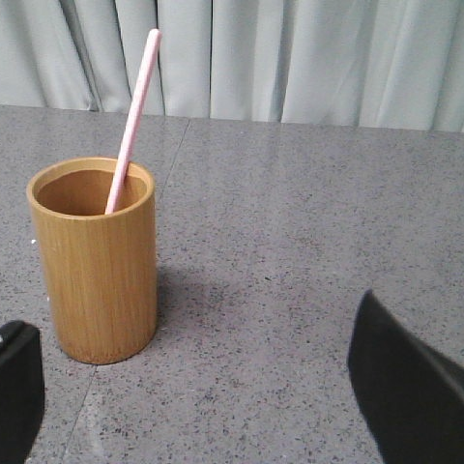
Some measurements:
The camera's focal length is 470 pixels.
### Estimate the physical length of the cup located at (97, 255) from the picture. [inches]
Maybe 5.9 inches.

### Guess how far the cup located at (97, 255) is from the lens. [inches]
It's about 11.7 inches away.

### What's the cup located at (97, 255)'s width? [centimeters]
Something like 7.5 centimeters.

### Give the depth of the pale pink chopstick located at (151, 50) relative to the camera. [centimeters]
I'd say 31.6 centimeters.

